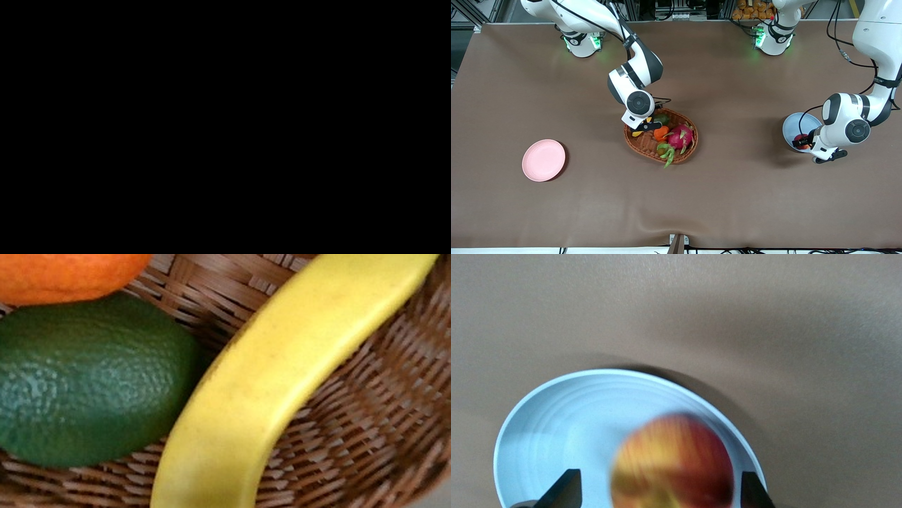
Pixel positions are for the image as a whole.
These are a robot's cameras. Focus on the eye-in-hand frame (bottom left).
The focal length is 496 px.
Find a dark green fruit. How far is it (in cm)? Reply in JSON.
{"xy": [79, 378], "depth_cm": 16.7}
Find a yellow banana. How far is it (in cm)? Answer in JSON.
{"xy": [252, 423], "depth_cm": 17.0}
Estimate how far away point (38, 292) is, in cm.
14.8
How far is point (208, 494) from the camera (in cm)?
17.0
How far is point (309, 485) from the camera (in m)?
0.214
